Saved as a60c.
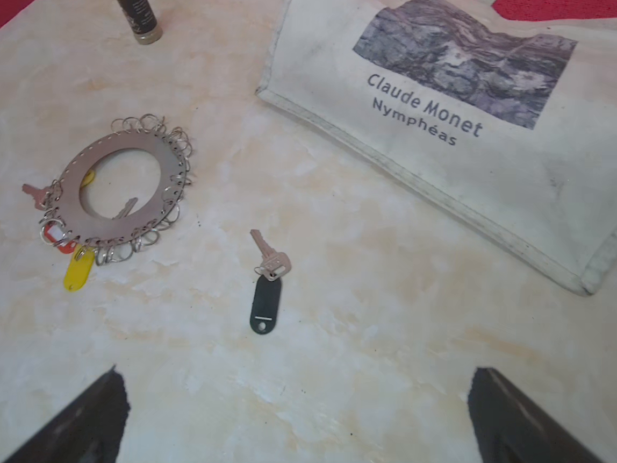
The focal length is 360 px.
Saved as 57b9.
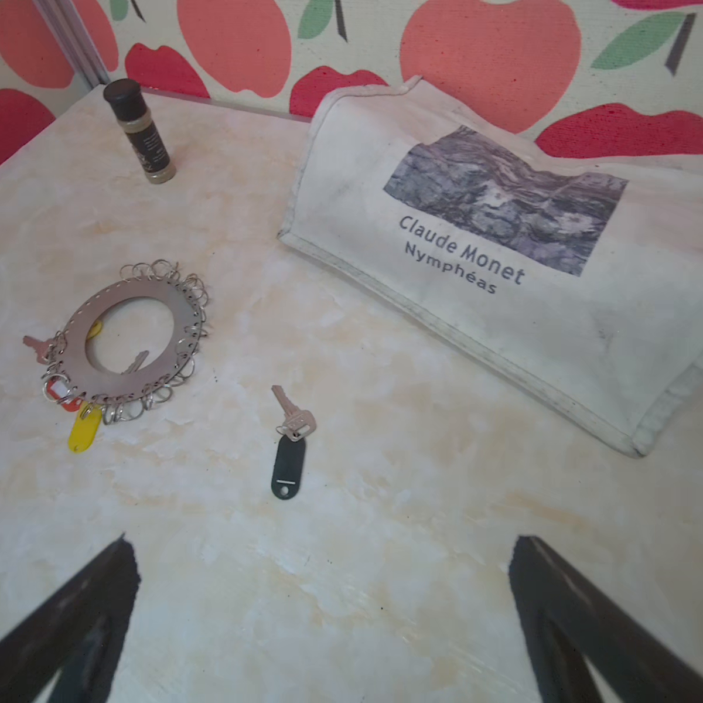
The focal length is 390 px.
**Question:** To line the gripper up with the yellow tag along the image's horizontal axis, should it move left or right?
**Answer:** Left.

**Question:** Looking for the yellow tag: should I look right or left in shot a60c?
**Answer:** Left.

